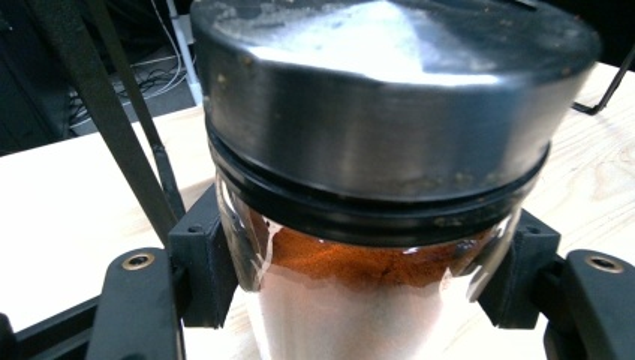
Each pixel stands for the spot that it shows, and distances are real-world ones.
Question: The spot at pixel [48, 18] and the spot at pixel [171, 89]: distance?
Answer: 1895 millimeters

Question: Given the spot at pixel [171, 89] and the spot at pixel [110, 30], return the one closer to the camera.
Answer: The spot at pixel [110, 30]

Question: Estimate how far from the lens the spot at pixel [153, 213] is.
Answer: 158 millimeters

